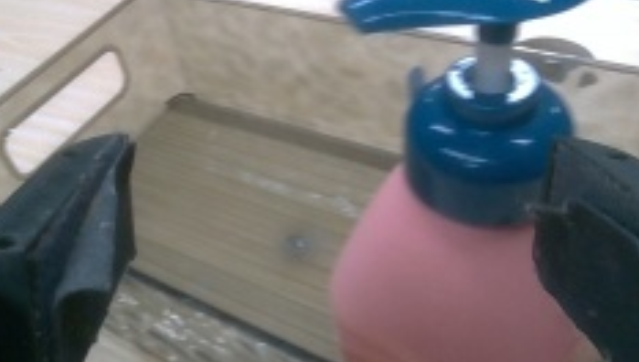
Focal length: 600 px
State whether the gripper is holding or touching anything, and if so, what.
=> The gripper's jaws are open around the neck and shoulder area of a pump bottle, but it doesn't clearly have a grip on it.
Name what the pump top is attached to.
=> A pink bottle
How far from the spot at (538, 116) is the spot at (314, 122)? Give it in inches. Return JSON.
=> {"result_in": 8.3}
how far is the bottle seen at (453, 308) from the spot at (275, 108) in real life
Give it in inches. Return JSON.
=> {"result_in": 8.4}
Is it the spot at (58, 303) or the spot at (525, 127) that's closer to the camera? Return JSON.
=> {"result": "spot at (58, 303)"}
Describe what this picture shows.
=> A pink pump bottle with a blue top stands between the dark jaws of an open gripper, with a see-through brownish bin with a handle cutout behind it on a light wooden surface.
